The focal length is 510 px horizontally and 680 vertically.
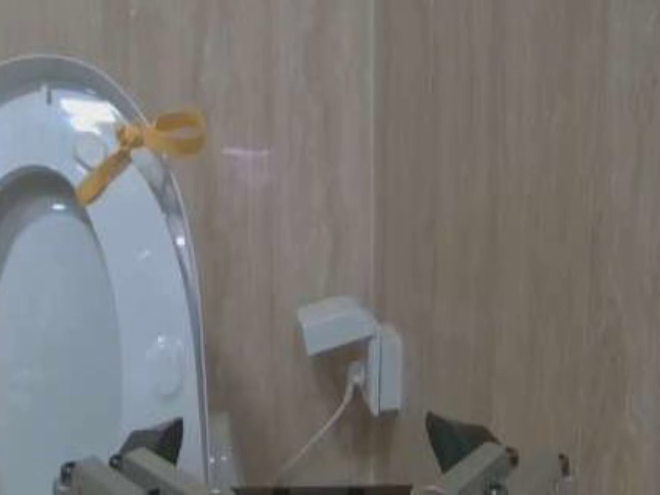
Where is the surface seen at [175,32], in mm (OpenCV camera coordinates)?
(-261, -272, 842)

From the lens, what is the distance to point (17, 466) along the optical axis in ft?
1.767

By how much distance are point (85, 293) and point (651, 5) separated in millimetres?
570

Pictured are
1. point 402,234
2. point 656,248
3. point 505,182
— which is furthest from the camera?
point 402,234

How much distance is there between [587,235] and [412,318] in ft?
1.166

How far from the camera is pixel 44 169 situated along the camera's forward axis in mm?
553

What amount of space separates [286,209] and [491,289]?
0.443 metres

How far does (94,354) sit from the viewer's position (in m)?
0.571

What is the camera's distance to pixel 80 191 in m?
0.545

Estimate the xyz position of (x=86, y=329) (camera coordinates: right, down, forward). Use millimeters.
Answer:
(-289, 72, 573)

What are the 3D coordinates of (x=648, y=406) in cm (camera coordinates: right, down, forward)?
(20.5, 7.7, 33.9)

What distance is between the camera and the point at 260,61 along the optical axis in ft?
2.860

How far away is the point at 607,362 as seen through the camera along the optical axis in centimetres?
37.4

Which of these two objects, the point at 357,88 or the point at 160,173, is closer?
the point at 160,173

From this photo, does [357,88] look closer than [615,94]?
No

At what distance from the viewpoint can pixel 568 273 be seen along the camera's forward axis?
41.5cm

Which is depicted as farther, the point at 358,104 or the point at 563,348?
the point at 358,104

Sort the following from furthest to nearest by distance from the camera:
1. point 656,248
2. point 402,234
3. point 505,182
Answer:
point 402,234 > point 505,182 > point 656,248

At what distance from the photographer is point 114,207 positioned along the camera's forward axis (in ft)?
1.810

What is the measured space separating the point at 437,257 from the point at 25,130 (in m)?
0.508

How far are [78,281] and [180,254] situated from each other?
0.452ft

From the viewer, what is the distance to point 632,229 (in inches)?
13.99
